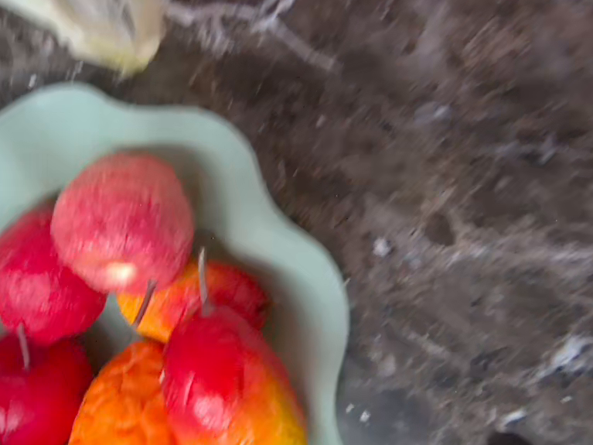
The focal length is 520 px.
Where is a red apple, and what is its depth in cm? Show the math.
Position in the image: (120, 217)
Endpoints: (56, 246), (188, 204)
Size in pixels = √((188 - 56)² + (246 - 204)²) = 139 px
Real size ≈ 5.6 cm
Distance = focal length × real size / size in pixels = 520 × 5.6 / 139 = 20.9 cm
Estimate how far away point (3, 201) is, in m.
0.251
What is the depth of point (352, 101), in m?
0.273
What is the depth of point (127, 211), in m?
0.207
